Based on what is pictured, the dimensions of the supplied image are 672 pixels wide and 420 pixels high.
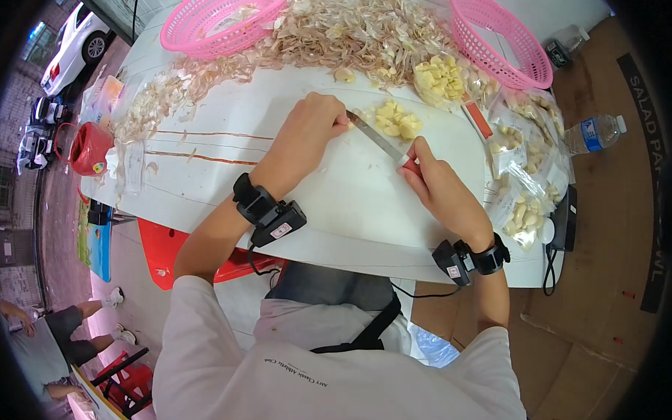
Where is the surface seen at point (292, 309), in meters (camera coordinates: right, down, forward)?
(-0.083, 0.189, 0.397)

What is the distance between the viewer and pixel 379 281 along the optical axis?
471 millimetres

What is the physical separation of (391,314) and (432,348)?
0.789m

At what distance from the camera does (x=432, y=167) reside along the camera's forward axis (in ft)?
0.762

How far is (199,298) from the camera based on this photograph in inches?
8.82

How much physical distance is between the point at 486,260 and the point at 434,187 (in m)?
0.111

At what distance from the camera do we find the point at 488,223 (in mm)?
226

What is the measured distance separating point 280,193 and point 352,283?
29.4 cm

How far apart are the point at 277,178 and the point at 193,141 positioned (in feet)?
0.669

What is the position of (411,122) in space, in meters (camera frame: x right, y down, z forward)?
(0.107, -0.123, 0.292)

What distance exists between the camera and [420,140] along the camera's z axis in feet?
0.801

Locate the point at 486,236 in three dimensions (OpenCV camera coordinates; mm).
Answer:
(173, 30, 218)

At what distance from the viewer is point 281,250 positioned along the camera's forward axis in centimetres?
29.1

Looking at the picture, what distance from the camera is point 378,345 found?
33.9 centimetres

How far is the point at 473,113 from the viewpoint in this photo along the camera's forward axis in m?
0.298

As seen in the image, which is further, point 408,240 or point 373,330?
point 373,330

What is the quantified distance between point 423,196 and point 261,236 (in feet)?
0.651

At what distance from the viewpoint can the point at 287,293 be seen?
1.377ft

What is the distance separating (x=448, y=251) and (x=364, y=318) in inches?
8.54
